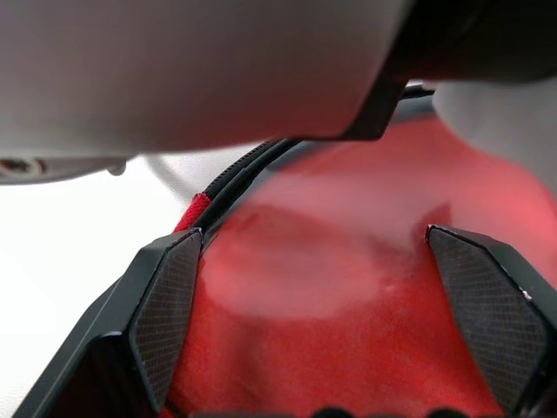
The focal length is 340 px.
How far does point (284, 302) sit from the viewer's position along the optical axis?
0.096 meters

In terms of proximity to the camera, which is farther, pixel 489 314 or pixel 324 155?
pixel 324 155

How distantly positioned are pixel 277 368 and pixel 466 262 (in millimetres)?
54

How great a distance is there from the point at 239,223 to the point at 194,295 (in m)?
0.027

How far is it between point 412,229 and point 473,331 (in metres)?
0.035

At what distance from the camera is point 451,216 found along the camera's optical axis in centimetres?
10.6

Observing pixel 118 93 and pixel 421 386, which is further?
pixel 421 386

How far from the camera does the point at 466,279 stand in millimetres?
81

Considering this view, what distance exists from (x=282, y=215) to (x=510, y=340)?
6.7cm

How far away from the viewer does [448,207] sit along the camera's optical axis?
0.352 feet

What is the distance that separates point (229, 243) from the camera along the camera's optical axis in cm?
10.7

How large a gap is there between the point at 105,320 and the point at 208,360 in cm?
3.6

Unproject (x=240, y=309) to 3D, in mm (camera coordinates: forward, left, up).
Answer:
(96, 9, -29)

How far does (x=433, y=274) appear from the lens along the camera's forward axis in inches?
3.89

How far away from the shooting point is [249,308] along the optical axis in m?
0.096

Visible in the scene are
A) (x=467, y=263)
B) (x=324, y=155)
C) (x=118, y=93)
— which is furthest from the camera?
(x=324, y=155)

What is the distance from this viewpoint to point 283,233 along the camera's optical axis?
10.8 centimetres

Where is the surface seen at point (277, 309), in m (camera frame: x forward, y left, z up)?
(0.095, -0.001, -0.028)

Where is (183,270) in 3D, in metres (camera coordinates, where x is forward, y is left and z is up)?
(0.084, 0.022, -0.015)

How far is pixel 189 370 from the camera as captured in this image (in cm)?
8.5

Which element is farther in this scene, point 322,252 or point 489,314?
point 322,252

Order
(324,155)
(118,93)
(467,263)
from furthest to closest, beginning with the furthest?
(324,155)
(467,263)
(118,93)

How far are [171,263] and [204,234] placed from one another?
1.26 inches
